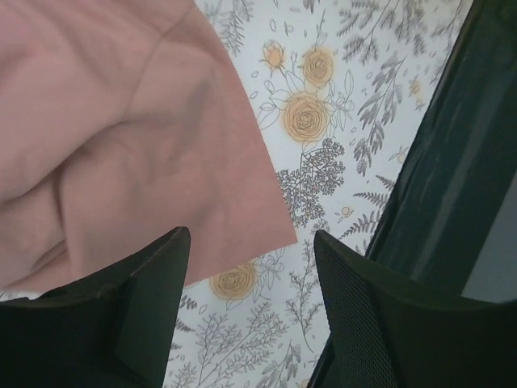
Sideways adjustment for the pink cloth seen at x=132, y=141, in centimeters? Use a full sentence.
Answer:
The left/right gap between the gripper fingers and the pink cloth seen at x=132, y=141 measures 7.6 cm to the left.
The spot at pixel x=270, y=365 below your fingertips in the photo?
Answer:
Yes.
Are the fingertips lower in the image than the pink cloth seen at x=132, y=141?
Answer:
Yes.
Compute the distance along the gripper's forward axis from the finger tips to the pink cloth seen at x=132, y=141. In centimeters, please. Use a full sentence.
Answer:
The axial distance from the jaws to the pink cloth seen at x=132, y=141 is 7.4 cm.
